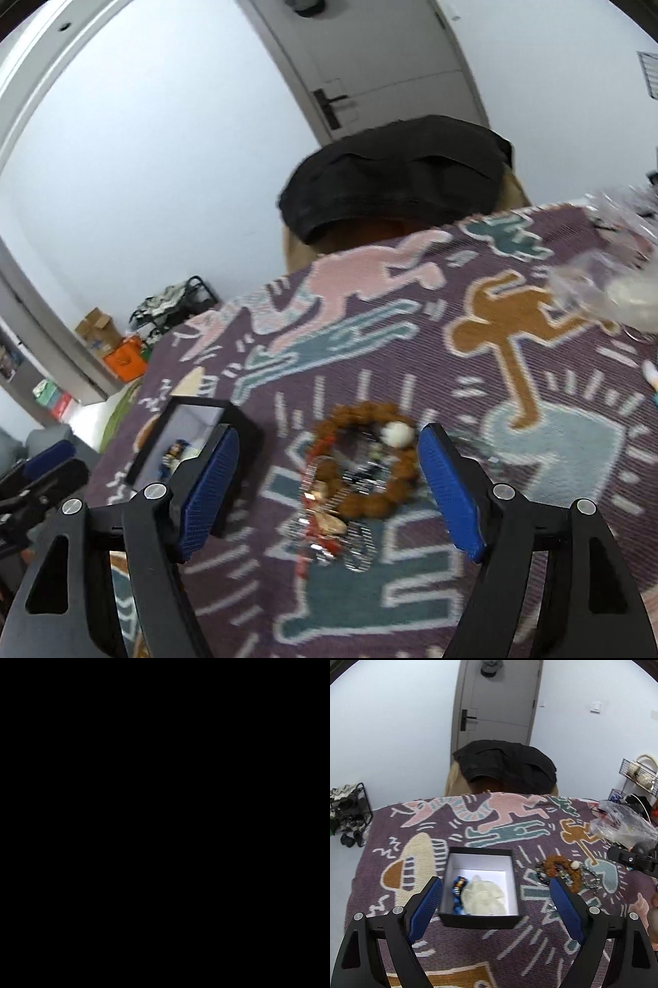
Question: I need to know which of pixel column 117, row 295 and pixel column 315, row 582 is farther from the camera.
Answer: pixel column 117, row 295

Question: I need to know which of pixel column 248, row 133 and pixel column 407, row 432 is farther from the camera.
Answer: pixel column 248, row 133

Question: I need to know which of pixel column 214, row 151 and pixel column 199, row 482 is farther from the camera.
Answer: pixel column 214, row 151

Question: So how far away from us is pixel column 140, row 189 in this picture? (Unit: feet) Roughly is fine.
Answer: 5

